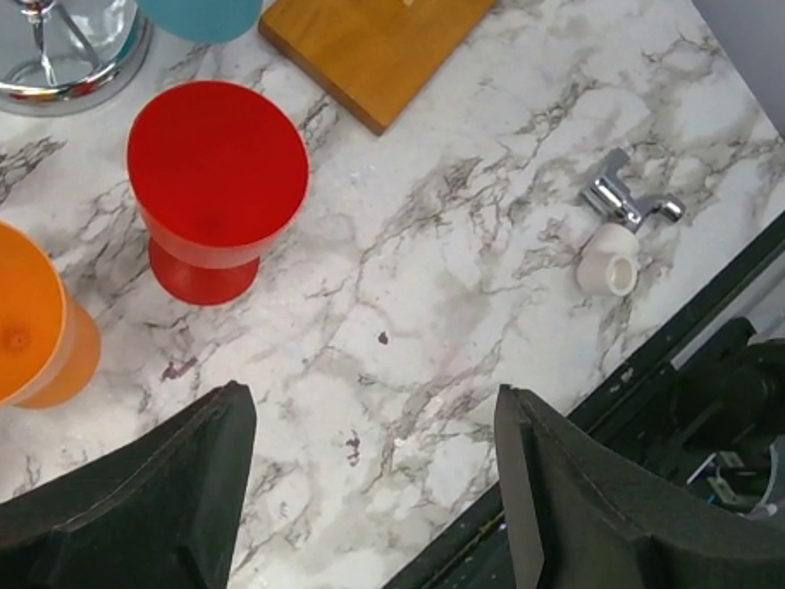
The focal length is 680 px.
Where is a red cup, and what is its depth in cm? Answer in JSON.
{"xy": [216, 159], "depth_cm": 32.7}
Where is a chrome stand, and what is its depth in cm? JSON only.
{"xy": [24, 16], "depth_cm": 43.4}
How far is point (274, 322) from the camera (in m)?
0.48
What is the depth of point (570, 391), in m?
0.55
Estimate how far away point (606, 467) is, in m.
0.10
